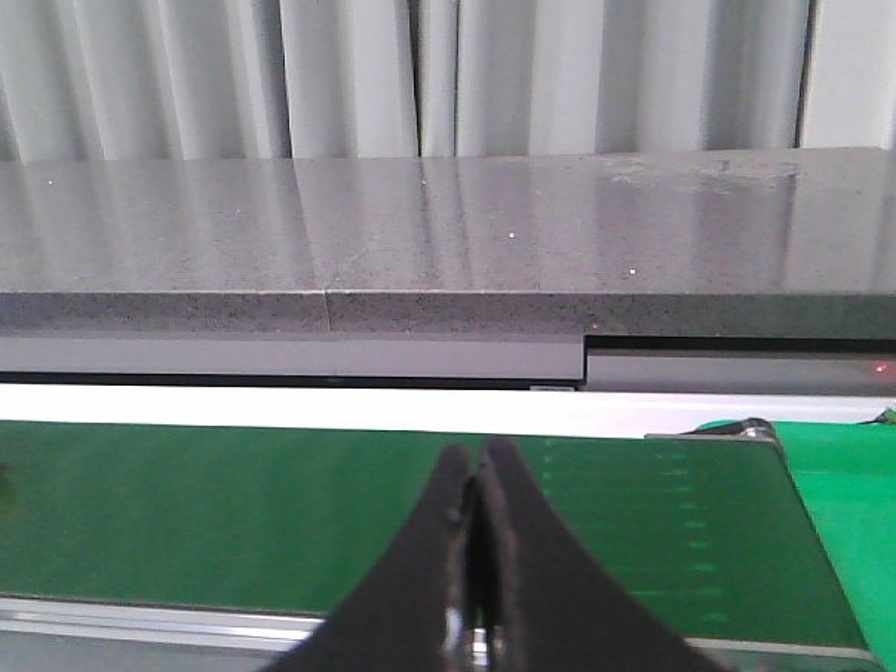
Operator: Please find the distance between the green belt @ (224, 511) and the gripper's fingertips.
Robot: 0.319 m
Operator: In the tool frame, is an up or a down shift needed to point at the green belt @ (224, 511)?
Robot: down
